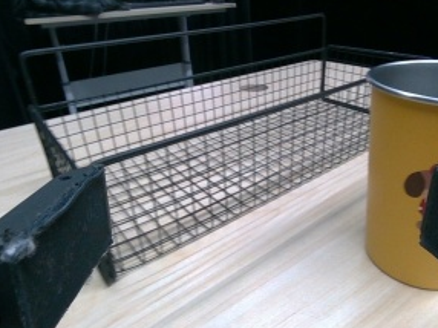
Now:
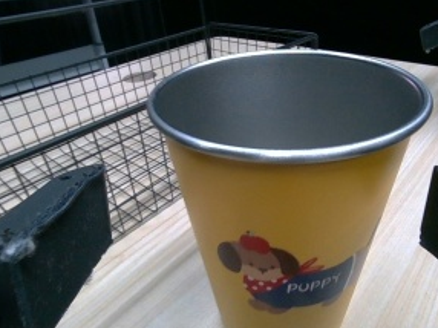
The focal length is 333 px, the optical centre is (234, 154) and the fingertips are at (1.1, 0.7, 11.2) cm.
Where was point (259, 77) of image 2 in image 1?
[429, 78]
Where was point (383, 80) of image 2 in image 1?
out of view
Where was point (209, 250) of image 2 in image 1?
[391, 185]
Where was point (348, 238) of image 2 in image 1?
out of view
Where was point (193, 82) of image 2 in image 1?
[384, 75]
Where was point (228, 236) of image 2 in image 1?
[418, 168]
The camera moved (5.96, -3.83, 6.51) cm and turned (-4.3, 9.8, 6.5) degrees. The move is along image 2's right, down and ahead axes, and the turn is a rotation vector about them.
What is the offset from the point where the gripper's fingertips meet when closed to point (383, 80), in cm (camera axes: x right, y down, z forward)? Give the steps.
Match in image 1: out of view, so can't triangulate
Depth ≈ 12.1 cm
Right of the camera = (x - centre x) * depth / focal length = (383 - 234) * 12.1 / 333 = 5.4 cm
Down from the camera = (y - centre y) * depth / focal length = (80 - 154) * 12.1 / 333 = -2.7 cm
From the fingertips = (right, down, depth) - fingertips = (5.4, -2.7, 12.1) - (1.1, 0.7, 11.2) = (4.3, -3.4, 0.9) cm
Between the fingers? no
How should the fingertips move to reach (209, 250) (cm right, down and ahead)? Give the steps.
Match in image 1: (391, 185)
Lens distortion: small
Corrected for the turn = (391, 185) rotated by (4.3, -9.8, -6.5) degrees = (327, 145)
Parallax in x = 327 - 209 = 118 px
Pixels from centre = 327 - 234 = 93 px
Depth = (focal length * move right - pixels from centre * move ahead) / parallax = (333 * 5.96 - 93 * 6.51) / 118 = (1984.68 - 605.43) / 118 = 1379.25 / 118 = 11.7 cm
Right of the camera = (x - centre x) * depth / focal length = (209 - 234) * 11.7 / 333 = -0.9 cm
Down from the camera = (y - centre y) * depth / focal length = (250 - 154) * 11.7 / 333 = 3.4 cm
From the fingertips = (right, down, depth) - fingertips = (-0.9, 3.4, 11.7) - (1.1, 0.7, 11.2) = (-2.0, 2.7, 0.5) cm
Between the fingers? no
